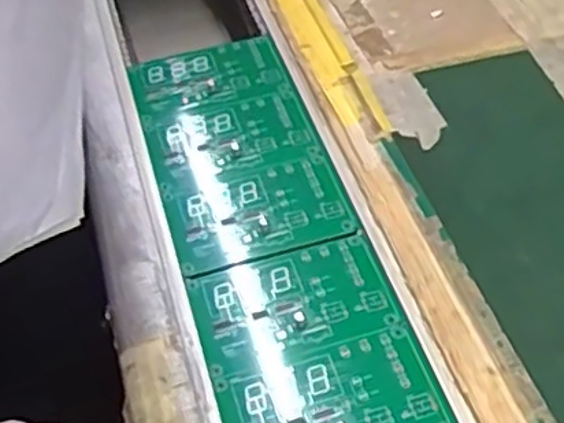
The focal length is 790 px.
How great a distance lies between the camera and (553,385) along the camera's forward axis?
1.498 feet

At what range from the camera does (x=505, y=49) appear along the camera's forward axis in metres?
0.677

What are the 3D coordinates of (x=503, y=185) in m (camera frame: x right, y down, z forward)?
(0.159, -0.019, 0.569)

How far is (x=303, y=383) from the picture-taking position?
474 mm

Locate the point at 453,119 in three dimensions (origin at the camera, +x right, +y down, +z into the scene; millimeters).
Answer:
(135, -72, 622)

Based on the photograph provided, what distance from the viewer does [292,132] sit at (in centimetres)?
62.6

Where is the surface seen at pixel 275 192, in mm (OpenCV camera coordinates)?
(-4, -14, 585)

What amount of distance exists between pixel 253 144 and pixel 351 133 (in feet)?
0.249

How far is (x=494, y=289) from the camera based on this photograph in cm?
50.4

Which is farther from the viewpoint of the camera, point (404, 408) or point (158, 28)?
point (158, 28)

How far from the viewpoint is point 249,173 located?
601 mm

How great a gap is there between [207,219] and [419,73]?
0.226m

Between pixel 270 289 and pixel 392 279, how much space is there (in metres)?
0.080

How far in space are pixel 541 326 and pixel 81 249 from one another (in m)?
0.301

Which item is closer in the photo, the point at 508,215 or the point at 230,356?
the point at 230,356

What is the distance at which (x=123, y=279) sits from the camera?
523 millimetres

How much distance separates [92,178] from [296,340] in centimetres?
19.4

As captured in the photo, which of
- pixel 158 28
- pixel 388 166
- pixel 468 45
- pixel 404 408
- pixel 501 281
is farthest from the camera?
pixel 158 28

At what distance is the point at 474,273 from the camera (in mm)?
509

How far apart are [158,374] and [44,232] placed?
10.9 centimetres

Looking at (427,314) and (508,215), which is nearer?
(427,314)

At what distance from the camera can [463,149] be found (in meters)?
0.594

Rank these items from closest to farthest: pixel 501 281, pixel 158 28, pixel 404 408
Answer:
pixel 404 408 < pixel 501 281 < pixel 158 28
